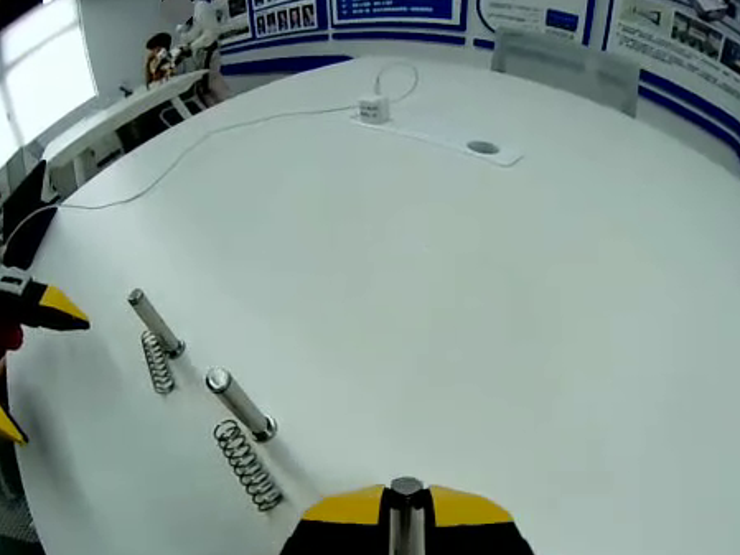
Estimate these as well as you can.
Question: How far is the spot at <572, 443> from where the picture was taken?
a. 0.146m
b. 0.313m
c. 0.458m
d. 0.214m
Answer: a. 0.146m

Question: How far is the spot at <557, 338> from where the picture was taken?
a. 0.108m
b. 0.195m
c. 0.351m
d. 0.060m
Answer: b. 0.195m

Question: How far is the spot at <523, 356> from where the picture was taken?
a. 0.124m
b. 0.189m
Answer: b. 0.189m

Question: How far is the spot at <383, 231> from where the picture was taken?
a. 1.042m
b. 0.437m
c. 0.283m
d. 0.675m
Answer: c. 0.283m

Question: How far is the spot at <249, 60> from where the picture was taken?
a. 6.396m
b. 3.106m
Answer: b. 3.106m

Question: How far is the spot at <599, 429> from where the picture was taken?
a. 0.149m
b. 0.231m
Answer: a. 0.149m

